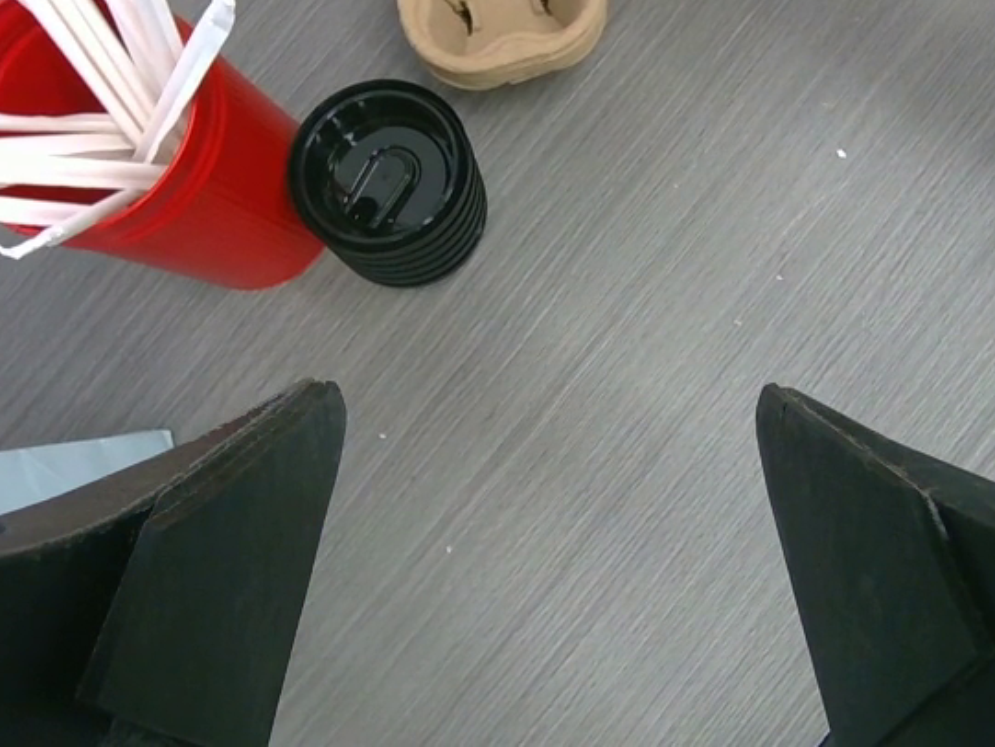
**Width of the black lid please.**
About 10.3 centimetres across.

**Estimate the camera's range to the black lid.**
I'd estimate 36.1 centimetres.

